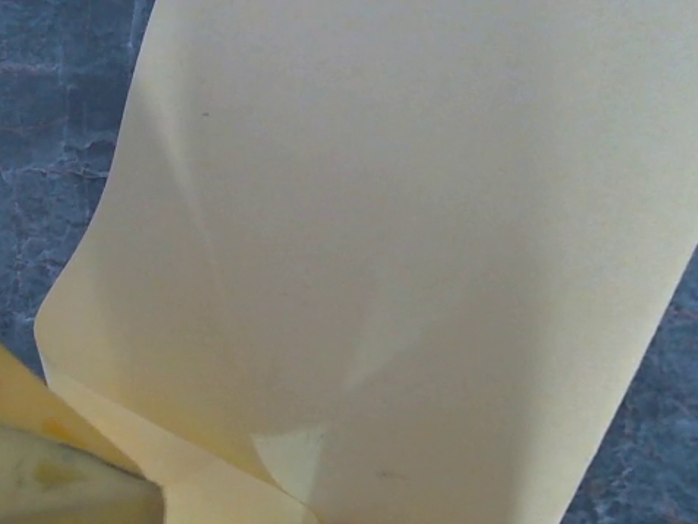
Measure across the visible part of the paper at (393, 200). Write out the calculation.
Real size ≈ 9.8 cm
Opposite edges: (129, 98), (665, 305)
Size in the image = sqrt((665 - 129)^2 + (305 - 98)^2) = 575 px
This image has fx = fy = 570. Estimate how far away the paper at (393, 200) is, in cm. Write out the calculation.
Distance = focal length * real size / size in the image = 570 * 9.8 / 575 = 9.7 cm
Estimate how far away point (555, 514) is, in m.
0.082
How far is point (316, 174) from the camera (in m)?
0.095
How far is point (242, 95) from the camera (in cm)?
10.0
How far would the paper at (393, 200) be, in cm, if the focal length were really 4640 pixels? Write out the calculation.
Distance = focal length * real size / size in the image = 4640 * 9.8 / 575 = 79.1 cm
